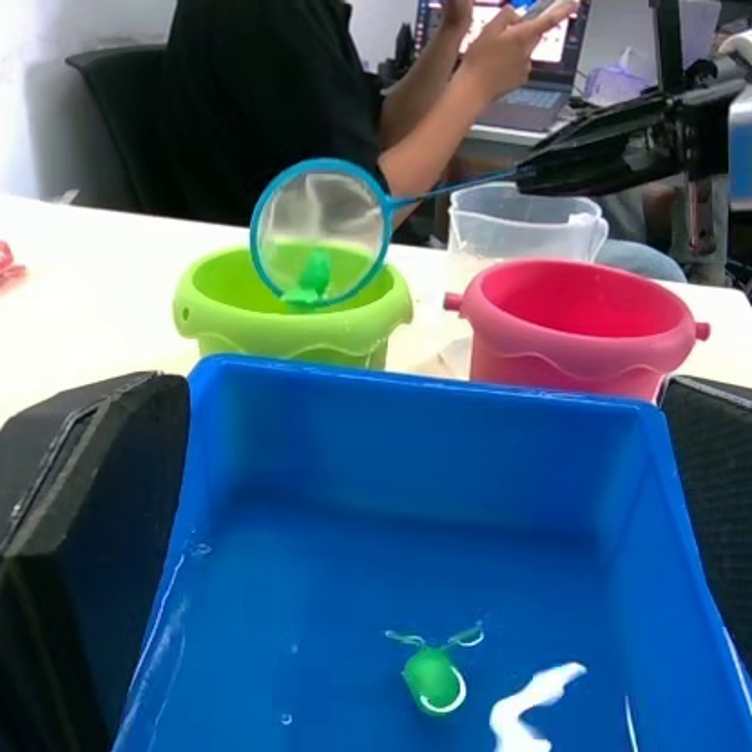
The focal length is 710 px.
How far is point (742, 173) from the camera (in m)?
0.301
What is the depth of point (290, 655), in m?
0.259
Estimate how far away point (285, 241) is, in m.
0.360
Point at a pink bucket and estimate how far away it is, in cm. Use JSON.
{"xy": [522, 299], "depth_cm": 38.2}
